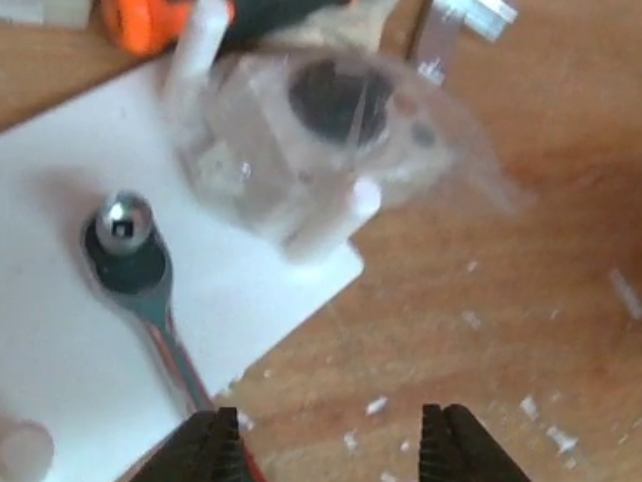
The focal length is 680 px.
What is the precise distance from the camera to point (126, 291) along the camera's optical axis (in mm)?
224

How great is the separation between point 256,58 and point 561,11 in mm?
249

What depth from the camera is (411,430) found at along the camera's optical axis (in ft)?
0.895

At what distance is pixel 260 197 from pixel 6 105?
107mm

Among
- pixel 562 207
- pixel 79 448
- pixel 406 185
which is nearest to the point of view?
pixel 79 448

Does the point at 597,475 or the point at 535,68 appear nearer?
the point at 597,475

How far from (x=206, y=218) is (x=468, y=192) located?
0.130m

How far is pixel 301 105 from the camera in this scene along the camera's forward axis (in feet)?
0.789

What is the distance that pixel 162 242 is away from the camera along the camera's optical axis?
0.233 m

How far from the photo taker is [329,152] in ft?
0.777

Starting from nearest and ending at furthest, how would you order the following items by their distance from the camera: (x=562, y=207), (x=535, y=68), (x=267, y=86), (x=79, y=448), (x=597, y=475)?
(x=79, y=448), (x=267, y=86), (x=597, y=475), (x=562, y=207), (x=535, y=68)

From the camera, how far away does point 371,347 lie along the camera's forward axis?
0.280 meters

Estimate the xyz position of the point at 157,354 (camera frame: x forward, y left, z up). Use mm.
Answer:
(233, 56, -38)

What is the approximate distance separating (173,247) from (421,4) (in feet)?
0.669

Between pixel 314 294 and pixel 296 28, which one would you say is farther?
pixel 296 28

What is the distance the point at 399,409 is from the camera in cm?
27.4

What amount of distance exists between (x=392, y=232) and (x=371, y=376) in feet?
0.216

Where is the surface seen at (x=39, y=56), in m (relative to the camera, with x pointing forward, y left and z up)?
(0.271, 0.115, 0.075)

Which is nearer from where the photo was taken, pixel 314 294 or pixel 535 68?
pixel 314 294

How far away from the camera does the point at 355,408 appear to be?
268 mm

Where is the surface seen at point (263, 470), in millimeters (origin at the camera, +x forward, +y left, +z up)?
(247, 20, -82)

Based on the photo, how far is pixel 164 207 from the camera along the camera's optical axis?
0.252m

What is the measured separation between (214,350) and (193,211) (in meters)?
0.053
